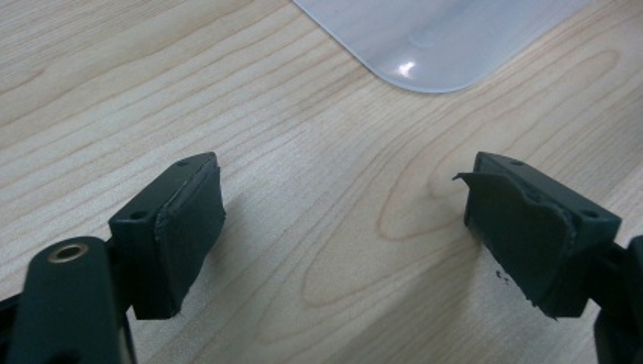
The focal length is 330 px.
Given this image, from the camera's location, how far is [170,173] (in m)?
0.08

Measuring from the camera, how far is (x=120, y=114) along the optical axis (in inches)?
4.72

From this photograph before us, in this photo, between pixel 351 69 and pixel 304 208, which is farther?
pixel 351 69

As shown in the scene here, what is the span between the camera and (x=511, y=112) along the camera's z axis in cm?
12.5

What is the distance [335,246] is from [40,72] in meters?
0.13

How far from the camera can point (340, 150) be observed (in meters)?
0.12

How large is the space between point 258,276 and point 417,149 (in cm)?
6.9

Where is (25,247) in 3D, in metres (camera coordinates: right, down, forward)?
(-0.091, 0.020, 0.100)

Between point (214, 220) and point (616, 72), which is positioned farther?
point (616, 72)

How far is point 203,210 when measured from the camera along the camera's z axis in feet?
0.27

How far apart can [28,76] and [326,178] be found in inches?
4.82

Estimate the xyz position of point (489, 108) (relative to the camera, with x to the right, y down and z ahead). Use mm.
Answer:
(64, -28, 125)

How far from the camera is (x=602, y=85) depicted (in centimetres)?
13.1

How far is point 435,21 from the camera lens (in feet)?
0.47

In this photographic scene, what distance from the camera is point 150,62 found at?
0.426ft

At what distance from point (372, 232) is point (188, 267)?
0.181 feet

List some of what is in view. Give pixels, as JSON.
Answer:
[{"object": "clear box", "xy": [440, 38]}]

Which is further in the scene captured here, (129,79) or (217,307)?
(129,79)
